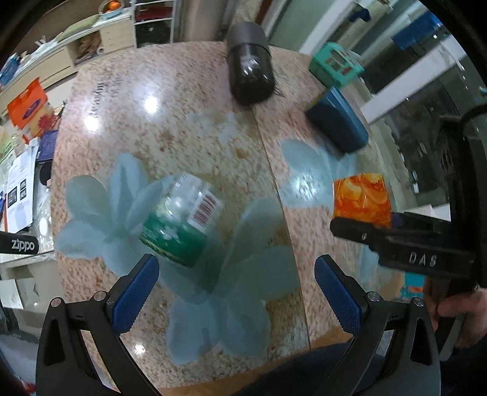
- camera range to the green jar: 14.8 cm.
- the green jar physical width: 5.2 cm.
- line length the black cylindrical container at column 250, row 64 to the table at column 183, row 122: 12.3 cm.
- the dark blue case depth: 25.0 cm.
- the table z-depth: 23.0 cm.
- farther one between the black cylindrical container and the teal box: The teal box.
